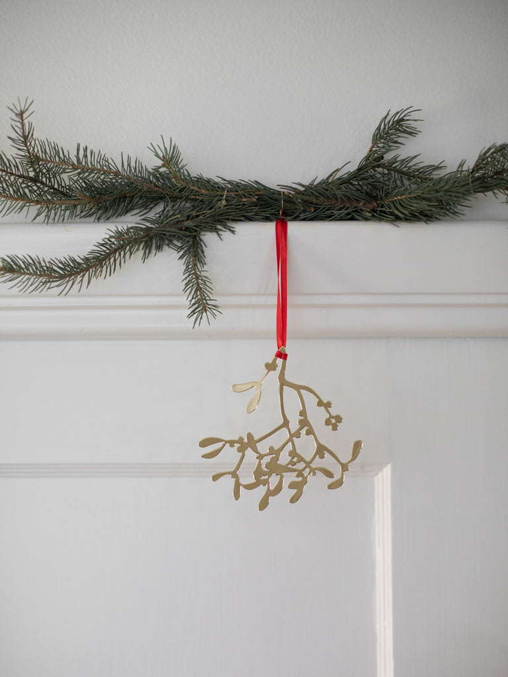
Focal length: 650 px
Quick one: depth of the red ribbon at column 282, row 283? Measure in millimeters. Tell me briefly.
Somewhere near 486 mm.

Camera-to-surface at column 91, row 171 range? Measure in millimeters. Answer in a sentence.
It's roughly 505 mm from the lens.

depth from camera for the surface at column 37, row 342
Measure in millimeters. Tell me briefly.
537 mm.

